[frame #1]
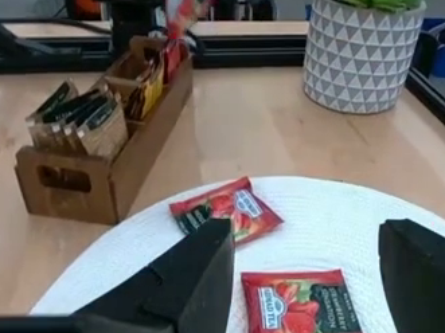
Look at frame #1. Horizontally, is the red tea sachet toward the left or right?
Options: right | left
right
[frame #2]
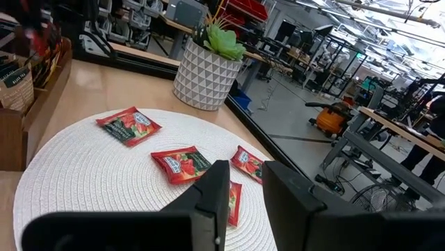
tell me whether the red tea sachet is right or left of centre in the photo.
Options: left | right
left
